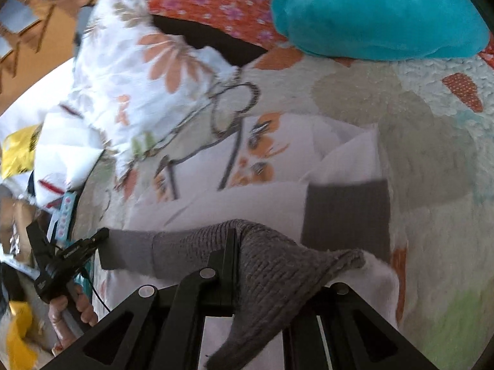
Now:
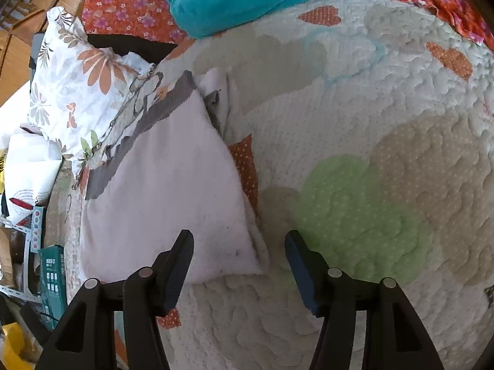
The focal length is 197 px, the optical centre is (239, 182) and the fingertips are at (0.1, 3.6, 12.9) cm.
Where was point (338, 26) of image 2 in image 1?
[481, 116]
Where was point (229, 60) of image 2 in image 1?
[370, 109]
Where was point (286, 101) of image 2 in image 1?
[444, 213]
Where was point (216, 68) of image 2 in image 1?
[353, 114]
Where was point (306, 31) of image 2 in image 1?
[455, 108]
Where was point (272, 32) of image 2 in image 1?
[418, 90]
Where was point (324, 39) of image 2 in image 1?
[472, 131]
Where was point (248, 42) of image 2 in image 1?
[392, 92]
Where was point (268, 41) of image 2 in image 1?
[418, 103]
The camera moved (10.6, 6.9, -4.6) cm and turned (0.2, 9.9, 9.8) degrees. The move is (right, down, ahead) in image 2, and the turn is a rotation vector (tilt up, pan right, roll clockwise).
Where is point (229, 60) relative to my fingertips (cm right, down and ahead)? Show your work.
Same point in image 1: (370, 109)
Lens distortion: too large to triangulate
Depth by eye ~ 22.5 cm
Right of the camera ~ -1.3 cm
Down from the camera ~ -16.2 cm
Offset = (right, down, depth) - fingertips = (-1.3, -16.2, 22.5) - (0.1, 3.6, 12.9) = (-1.4, -19.8, 9.6) cm
Between the fingers? no
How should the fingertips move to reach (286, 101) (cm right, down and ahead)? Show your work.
Same point in image 1: (444, 213)
Lens distortion: too large to triangulate
Depth by eye ~ 16.2 cm
Right of the camera ~ 4.2 cm
Down from the camera ~ -7.2 cm
Offset = (right, down, depth) - fingertips = (4.2, -7.2, 16.2) - (0.1, 3.6, 12.9) = (4.1, -10.8, 3.3) cm
Between the fingers? no
